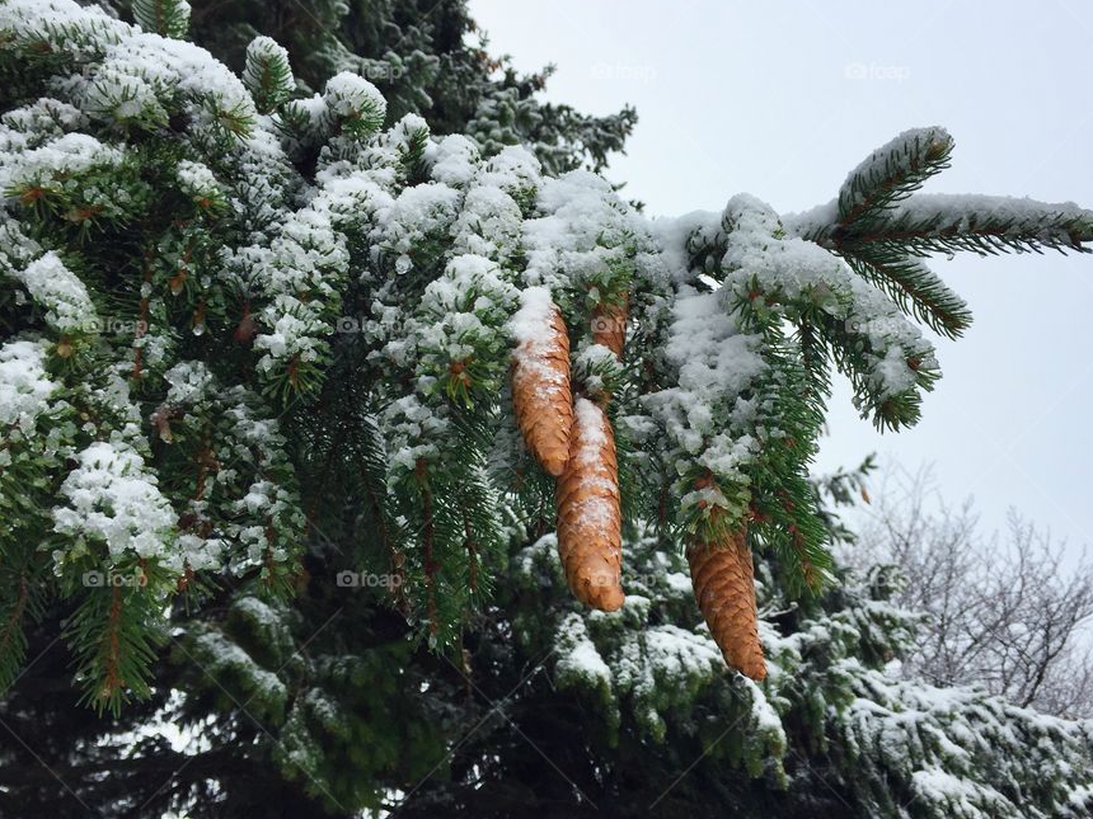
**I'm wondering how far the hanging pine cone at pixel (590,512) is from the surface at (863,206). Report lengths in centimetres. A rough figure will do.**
35

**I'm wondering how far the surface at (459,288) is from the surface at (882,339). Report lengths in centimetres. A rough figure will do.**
28

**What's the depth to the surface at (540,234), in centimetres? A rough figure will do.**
69

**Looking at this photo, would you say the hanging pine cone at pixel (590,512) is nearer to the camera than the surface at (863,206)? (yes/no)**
Yes

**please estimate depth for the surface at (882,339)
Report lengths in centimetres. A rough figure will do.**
65

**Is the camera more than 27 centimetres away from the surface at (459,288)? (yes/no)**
Yes

